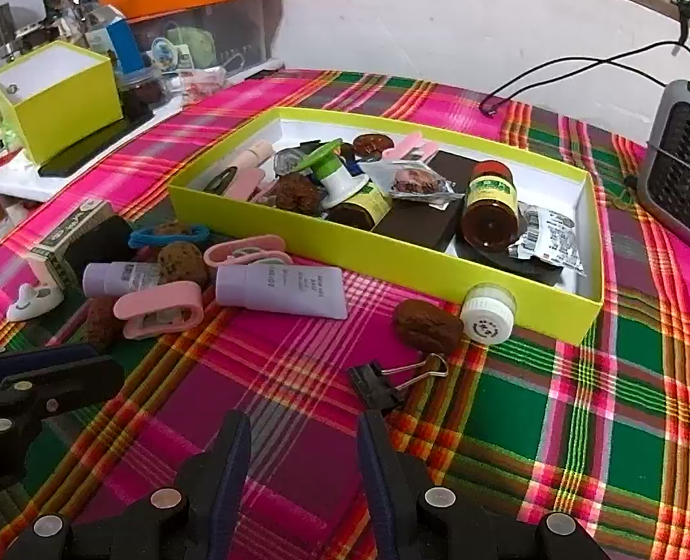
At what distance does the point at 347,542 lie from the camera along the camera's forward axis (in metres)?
0.130

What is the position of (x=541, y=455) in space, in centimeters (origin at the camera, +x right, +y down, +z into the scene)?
(8.9, 7.5, 15.2)

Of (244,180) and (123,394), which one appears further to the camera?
(244,180)

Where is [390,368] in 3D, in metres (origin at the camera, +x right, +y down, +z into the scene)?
(0.022, 0.042, 0.188)

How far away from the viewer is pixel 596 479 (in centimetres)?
14.0

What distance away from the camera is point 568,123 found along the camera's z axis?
0.434m

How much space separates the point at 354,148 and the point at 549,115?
30.8cm

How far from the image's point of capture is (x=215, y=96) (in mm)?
508

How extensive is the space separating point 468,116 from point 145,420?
1.410ft

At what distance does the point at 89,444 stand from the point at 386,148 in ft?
0.958

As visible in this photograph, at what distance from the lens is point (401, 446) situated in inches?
6.25

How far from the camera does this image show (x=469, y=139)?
11.69 inches

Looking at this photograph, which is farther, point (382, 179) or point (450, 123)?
point (450, 123)

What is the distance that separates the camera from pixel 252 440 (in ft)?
0.534

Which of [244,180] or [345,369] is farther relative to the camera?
[244,180]

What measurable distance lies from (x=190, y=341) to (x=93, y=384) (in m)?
0.073

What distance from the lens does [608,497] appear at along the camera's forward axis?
0.435 feet
